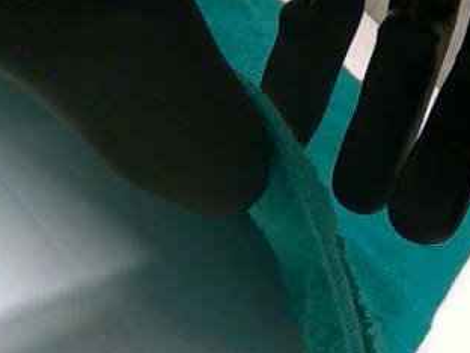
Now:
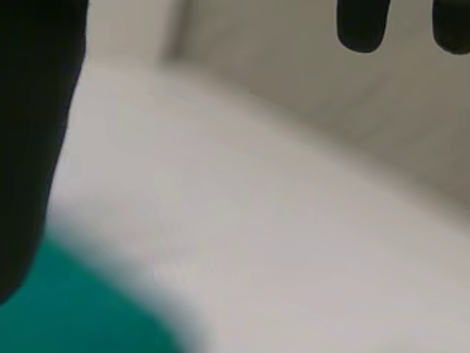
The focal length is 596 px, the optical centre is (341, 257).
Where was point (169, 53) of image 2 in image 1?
out of view
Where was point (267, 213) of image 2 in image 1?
out of view
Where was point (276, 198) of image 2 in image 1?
out of view
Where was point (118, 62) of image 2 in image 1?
out of view
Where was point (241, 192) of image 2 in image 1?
out of view
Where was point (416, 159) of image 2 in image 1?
out of view
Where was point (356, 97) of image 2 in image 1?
out of view
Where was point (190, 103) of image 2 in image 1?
out of view
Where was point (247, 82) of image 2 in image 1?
out of view
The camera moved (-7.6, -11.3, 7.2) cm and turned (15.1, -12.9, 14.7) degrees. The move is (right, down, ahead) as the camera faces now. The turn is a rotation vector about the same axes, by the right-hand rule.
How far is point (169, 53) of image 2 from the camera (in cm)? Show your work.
In image 1: out of view, so can't triangulate
Estimated depth ≈ 89.2 cm
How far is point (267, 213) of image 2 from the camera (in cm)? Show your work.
In image 1: out of view, so can't triangulate
Estimated depth ≈ 50.1 cm
